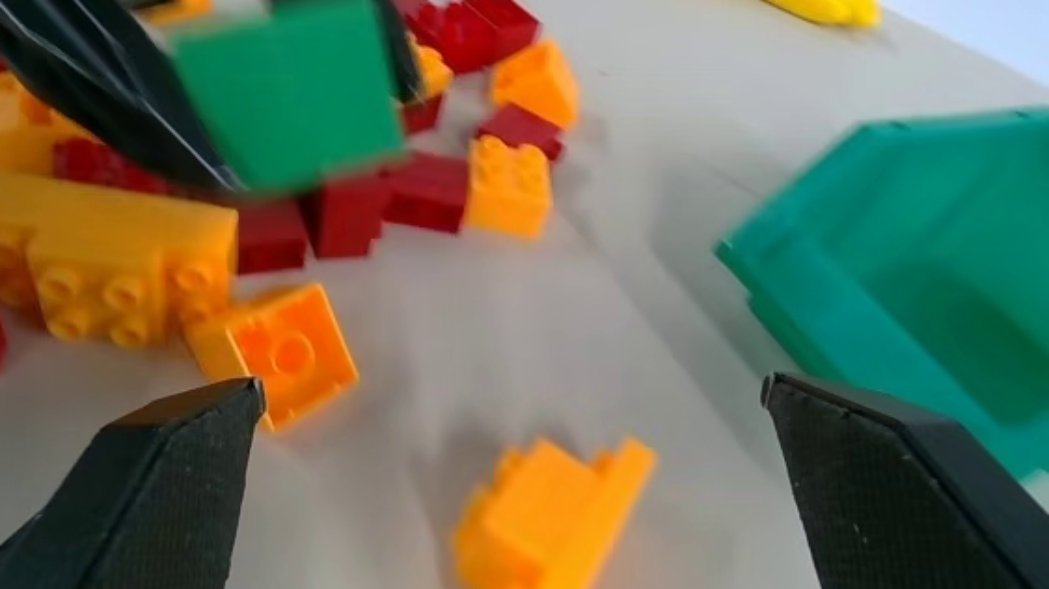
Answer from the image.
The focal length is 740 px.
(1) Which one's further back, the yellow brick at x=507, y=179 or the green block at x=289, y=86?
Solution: That's the yellow brick.
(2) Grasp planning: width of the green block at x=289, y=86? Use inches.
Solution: I'd estimate 1.5 inches.
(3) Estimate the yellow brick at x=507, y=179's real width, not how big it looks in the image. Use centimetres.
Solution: Something like 3.1 centimetres.
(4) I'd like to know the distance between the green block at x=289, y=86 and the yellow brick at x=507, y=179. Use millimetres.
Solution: 143 millimetres or so.
